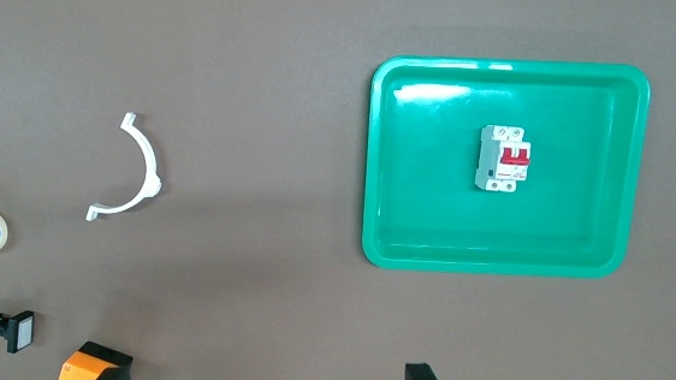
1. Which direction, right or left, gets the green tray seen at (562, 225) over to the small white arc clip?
left
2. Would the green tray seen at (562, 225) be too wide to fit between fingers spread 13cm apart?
yep
